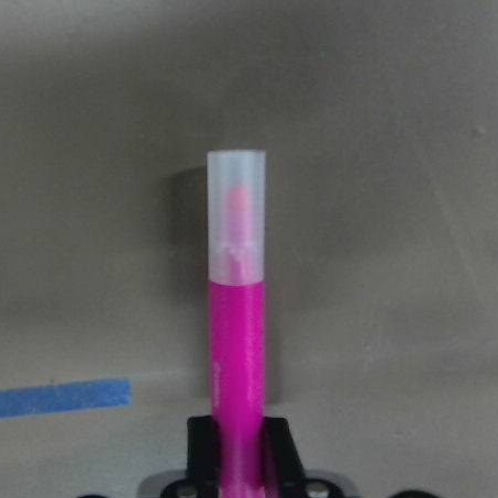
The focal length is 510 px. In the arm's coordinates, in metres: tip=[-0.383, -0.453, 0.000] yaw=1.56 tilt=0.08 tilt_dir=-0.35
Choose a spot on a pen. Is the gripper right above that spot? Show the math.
Pen: at (234, 170)
Going straight down, the gripper lands at: (237, 448)
Error right in the picture ≈ -0.001 m
Error up in the picture ≈ 0.086 m
Picture right, in the arm's axes = (cos(yaw), sin(yaw)) = (cos(1.56), sin(1.56)) = (0.011, 1.000)
Picture up, in the arm's axes = (-sin(yaw), cos(yaw)) = (-1.000, 0.011)
Move = error right × picture right + error up × picture up = -0.001 × (0.011, 1.000) + 0.086 × (-1.000, 0.011) = (-0.086, 0.000) m
Target = tip + move = (-0.383, -0.453) + (-0.086, 0.000) = (-0.469, -0.453) m
Distance to move = √((-0.086)² + 0.000²) = 0.086 m
Lined up (within 0.02 m)? 0.086 ≥ 0.02, so no
